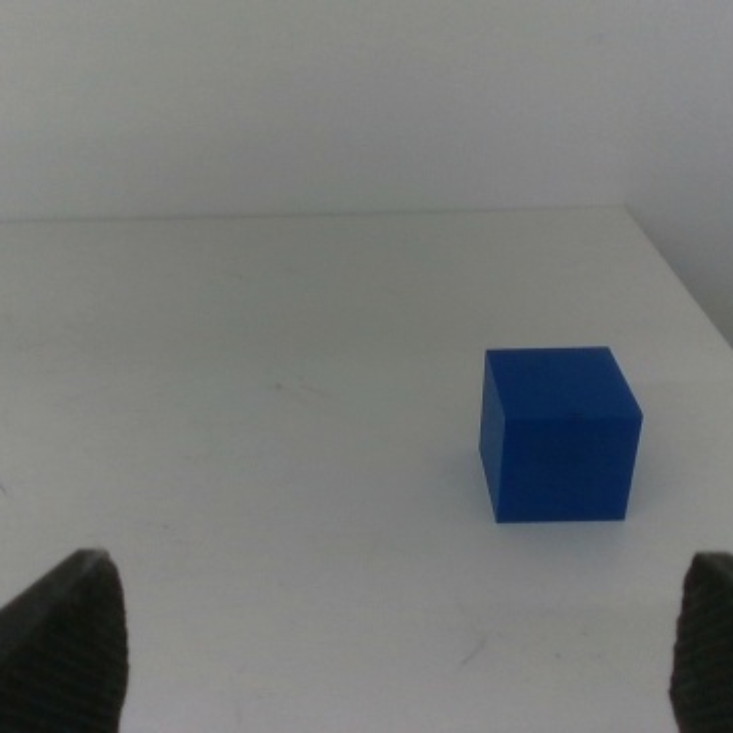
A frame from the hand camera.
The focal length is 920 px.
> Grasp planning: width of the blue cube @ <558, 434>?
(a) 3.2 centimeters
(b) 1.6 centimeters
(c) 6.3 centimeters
c
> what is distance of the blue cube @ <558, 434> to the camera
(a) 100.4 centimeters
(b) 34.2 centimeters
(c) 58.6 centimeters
b
